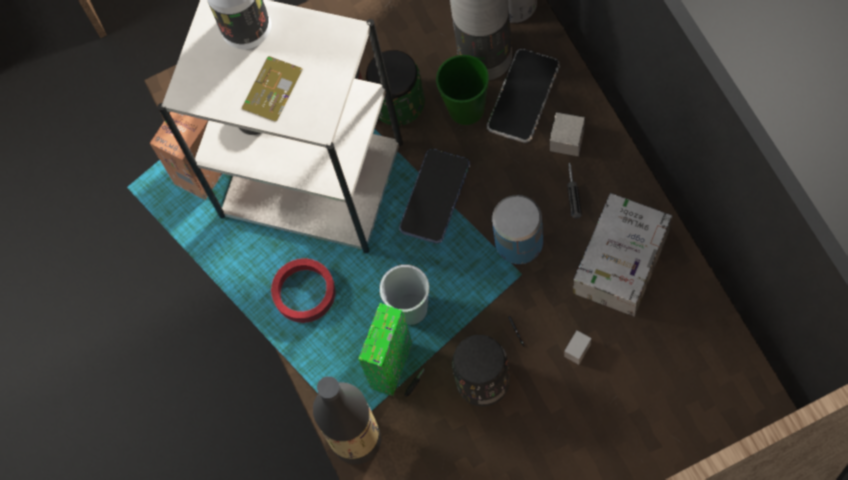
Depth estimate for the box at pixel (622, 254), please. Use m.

2.41 m

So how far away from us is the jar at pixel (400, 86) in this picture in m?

2.49 m

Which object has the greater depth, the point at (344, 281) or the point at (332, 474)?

the point at (332, 474)

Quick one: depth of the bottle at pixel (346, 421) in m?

2.21 m

